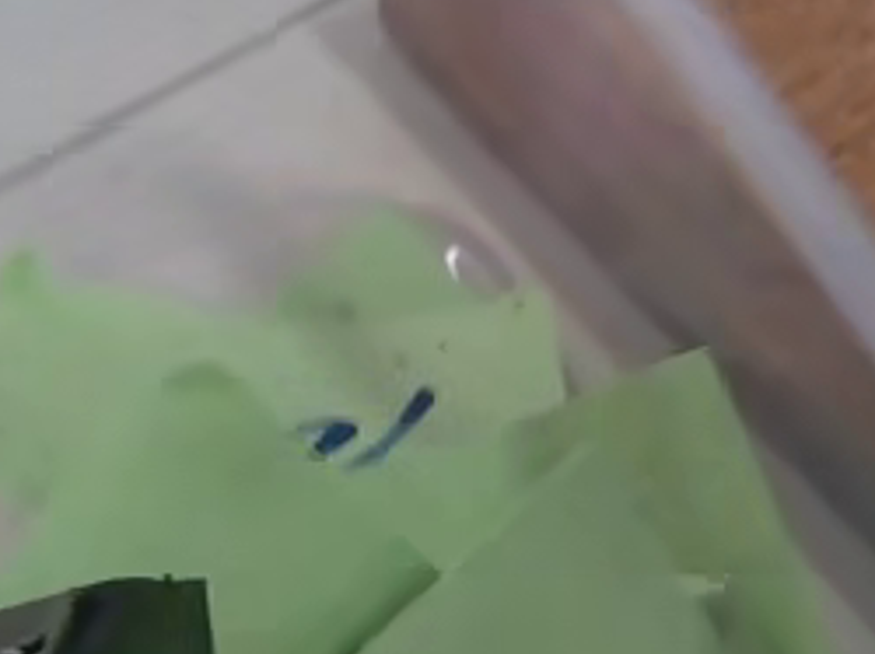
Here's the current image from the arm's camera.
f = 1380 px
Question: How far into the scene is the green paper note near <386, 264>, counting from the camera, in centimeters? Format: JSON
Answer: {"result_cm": 19.0}

